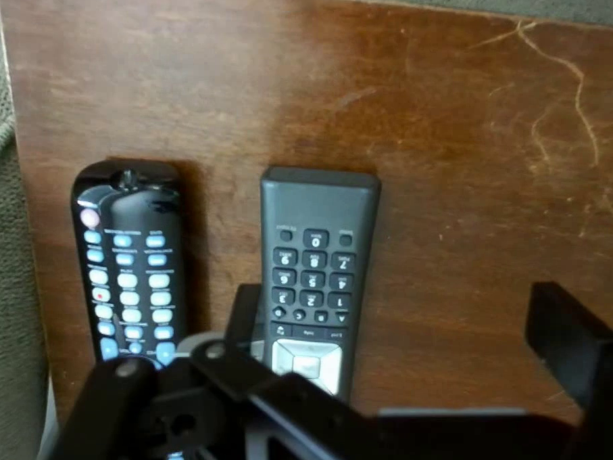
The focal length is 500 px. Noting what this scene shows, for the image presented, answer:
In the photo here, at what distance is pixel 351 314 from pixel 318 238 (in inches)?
1.66

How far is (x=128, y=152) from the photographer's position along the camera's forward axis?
229 millimetres

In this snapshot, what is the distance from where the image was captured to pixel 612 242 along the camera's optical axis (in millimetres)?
231

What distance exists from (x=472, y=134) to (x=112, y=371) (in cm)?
17.3

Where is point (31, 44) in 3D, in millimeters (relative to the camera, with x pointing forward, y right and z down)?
(210, -116, -78)

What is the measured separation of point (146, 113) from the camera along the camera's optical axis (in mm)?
220

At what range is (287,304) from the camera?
0.228 meters

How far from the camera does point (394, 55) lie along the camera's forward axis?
0.203 m

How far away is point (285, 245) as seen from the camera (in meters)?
0.216

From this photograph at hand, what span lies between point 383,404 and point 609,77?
19.7cm

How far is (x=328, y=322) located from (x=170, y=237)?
82mm

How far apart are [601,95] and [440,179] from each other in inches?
2.81

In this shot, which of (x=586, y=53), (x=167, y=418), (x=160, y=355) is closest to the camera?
(x=167, y=418)

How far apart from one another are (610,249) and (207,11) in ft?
0.686

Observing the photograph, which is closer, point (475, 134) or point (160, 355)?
point (475, 134)

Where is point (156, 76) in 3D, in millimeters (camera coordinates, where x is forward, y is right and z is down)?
(213, -64, -66)

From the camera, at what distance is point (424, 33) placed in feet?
0.652

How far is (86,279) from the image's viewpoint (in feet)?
0.755

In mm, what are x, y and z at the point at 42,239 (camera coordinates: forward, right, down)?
(251, -134, 5)

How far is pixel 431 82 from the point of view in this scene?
206 mm

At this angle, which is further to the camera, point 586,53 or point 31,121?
point 31,121

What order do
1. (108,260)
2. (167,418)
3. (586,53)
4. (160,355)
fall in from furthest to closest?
(160,355)
(108,260)
(586,53)
(167,418)

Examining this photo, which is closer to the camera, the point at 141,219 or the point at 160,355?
the point at 141,219
